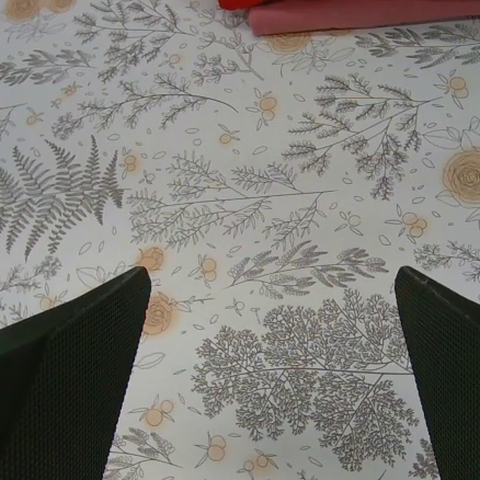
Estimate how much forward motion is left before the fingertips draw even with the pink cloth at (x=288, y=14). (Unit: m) 0.247
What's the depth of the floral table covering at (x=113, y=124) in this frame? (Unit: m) 0.349
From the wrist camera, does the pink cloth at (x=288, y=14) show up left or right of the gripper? right
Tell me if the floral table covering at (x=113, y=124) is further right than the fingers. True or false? false
